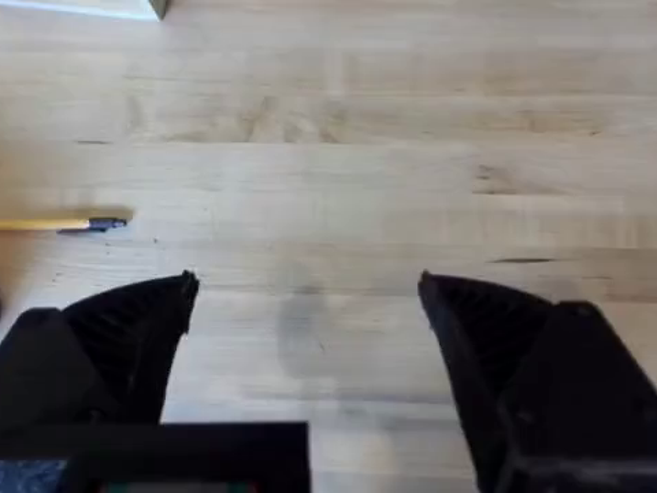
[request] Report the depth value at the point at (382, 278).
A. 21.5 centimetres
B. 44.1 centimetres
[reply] B
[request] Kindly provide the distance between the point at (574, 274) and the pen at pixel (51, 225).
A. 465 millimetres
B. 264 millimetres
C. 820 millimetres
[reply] A
